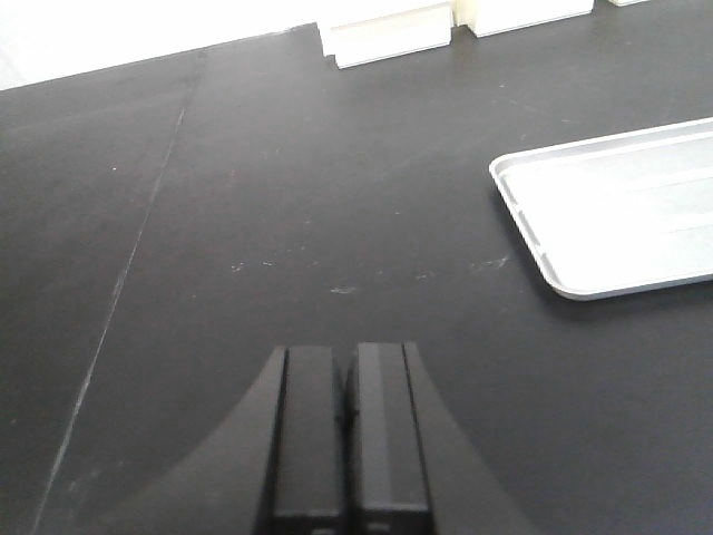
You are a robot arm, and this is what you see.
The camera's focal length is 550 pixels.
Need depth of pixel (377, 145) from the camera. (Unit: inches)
Around 18.3 in.
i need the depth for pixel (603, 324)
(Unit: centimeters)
Estimated at 27.3 cm.
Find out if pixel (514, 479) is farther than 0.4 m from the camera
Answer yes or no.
No
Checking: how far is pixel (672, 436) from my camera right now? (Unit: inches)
Looks like 8.8 in.
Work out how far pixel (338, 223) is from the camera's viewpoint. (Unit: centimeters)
It's roughly 38.5 cm from the lens.
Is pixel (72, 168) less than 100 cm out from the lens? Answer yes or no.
Yes
